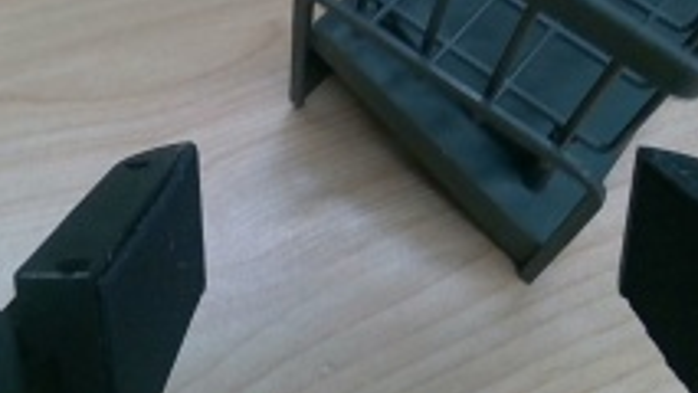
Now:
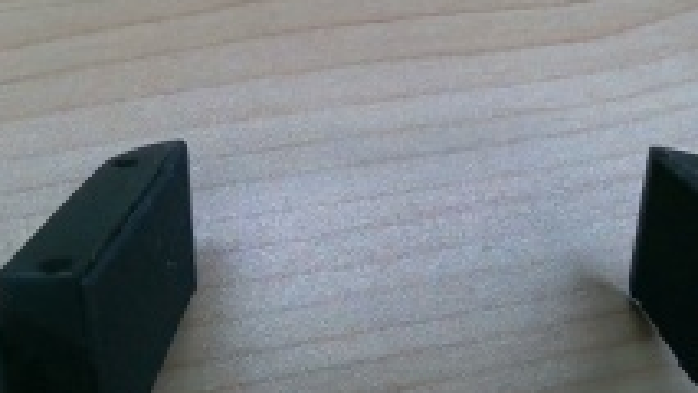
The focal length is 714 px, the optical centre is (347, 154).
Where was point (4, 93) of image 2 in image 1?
out of view
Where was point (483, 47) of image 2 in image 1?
out of view
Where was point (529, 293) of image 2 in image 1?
out of view
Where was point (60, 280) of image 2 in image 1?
on the gripper
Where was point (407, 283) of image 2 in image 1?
out of view
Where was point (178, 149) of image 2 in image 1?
on the gripper
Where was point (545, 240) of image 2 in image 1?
out of view
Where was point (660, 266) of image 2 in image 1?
on the gripper
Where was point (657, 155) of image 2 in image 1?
on the gripper
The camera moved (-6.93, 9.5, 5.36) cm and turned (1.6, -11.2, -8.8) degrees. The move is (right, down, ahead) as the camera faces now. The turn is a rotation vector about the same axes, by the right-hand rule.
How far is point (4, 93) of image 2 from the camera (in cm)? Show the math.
Match in image 1: out of view, so can't triangulate
Depth ≈ 12.7 cm
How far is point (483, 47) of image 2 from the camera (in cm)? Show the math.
Match in image 1: out of view, so can't triangulate
Depth ≈ 13.5 cm
